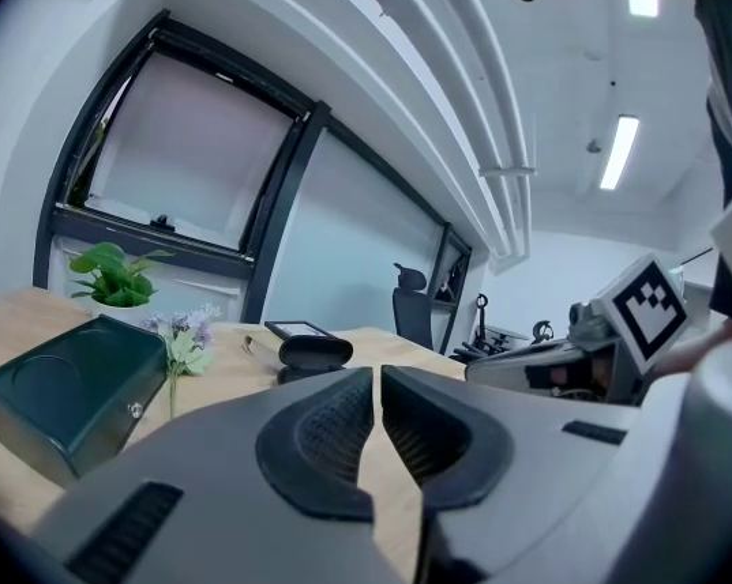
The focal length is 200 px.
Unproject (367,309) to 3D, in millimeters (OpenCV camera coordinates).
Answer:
(10, 137, 1582)

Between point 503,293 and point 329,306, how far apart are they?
3185 mm

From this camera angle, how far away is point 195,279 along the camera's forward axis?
2.376 feet

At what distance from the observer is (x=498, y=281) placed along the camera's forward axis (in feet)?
10.568

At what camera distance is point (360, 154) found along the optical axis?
3.695 feet

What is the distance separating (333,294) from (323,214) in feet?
1.664

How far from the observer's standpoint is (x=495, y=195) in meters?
1.552

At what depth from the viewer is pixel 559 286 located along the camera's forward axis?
2.547 m

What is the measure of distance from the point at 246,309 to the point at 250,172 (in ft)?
2.141

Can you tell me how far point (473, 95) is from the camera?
26.87 inches

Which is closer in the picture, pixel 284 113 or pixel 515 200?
pixel 284 113

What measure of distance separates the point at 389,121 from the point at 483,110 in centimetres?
55.0

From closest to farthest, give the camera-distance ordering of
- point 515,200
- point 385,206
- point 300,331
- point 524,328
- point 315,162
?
1. point 300,331
2. point 315,162
3. point 385,206
4. point 515,200
5. point 524,328

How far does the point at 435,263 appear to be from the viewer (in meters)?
2.162

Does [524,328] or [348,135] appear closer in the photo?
[348,135]

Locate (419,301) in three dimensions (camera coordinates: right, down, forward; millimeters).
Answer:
(358, 67, 1359)

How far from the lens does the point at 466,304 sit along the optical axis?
2762mm

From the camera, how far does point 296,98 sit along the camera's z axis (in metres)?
0.714

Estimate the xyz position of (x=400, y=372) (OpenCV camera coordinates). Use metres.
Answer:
(0.017, 0.041, 0.100)

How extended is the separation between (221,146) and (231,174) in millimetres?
141

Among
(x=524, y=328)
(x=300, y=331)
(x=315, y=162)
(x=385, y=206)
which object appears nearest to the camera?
(x=300, y=331)

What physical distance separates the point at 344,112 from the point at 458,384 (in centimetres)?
124.9
